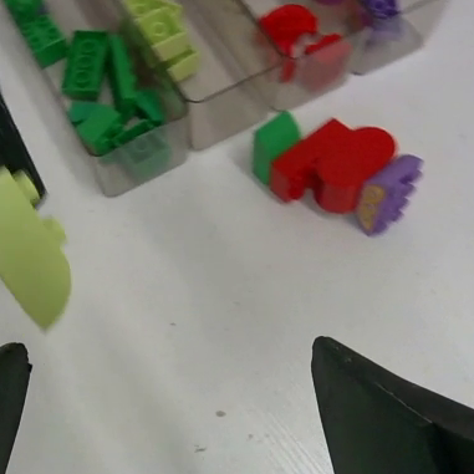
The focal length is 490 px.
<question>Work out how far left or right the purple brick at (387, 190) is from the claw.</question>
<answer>Right 13.9 cm</answer>
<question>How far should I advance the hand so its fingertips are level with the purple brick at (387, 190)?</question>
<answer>About 17.5 cm</answer>
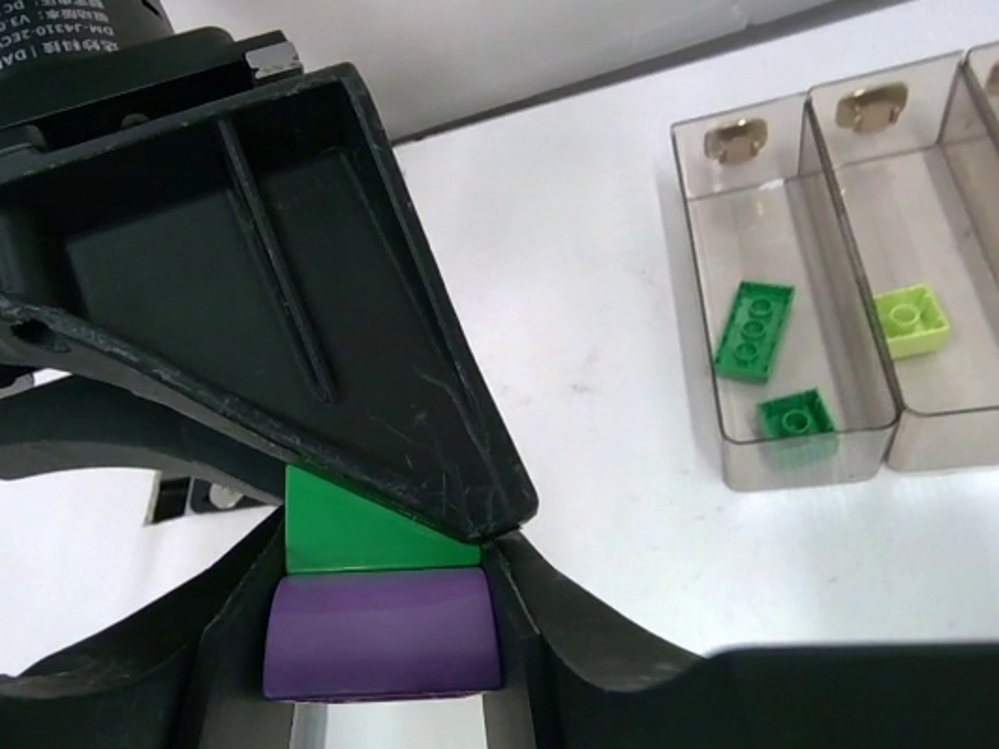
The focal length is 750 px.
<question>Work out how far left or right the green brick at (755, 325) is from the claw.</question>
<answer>Right 20.6 cm</answer>
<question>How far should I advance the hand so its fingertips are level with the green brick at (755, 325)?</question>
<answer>About 24.4 cm</answer>
